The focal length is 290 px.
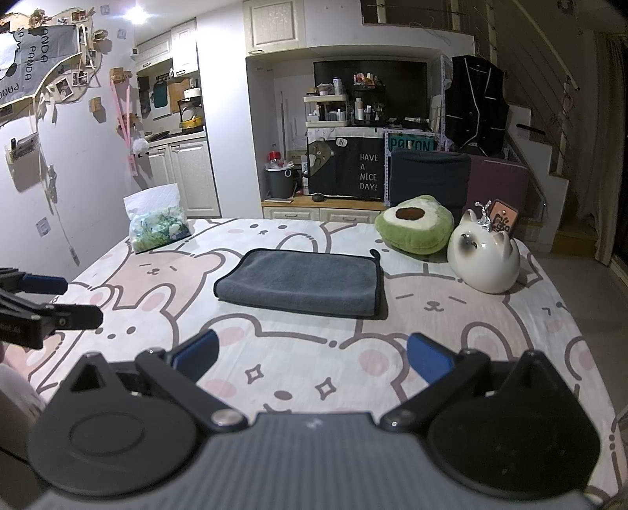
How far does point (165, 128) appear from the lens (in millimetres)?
2644

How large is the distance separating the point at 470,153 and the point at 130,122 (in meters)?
2.068

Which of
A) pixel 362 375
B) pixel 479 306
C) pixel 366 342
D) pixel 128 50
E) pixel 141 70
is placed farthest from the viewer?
pixel 141 70

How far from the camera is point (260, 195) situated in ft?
7.813

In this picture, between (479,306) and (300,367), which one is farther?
(479,306)

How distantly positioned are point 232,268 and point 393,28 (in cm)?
192.5

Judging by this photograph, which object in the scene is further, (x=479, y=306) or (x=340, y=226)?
(x=340, y=226)

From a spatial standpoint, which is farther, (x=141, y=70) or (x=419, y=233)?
(x=141, y=70)

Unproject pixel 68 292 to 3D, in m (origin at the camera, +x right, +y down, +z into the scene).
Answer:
(-0.647, 0.068, 0.565)

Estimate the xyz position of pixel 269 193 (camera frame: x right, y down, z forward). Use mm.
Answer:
(-382, -639, 2483)

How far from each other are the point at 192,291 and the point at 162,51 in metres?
2.640

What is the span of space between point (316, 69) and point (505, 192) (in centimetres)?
178.2

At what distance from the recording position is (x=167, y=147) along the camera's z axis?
232.2cm

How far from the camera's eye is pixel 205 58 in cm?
178.8

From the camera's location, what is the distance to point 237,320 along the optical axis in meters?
0.479

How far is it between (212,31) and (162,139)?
115.7cm

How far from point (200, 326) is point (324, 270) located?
10.17 inches

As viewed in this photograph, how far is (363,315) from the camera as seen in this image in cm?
47.1

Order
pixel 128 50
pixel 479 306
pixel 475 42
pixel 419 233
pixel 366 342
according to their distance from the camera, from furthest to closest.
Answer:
pixel 475 42, pixel 128 50, pixel 419 233, pixel 479 306, pixel 366 342

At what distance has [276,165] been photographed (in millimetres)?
2332

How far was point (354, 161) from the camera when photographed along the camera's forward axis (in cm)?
213.8

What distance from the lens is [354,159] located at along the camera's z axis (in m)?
2.129

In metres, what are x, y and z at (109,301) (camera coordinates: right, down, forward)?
(-0.454, 0.078, 0.533)
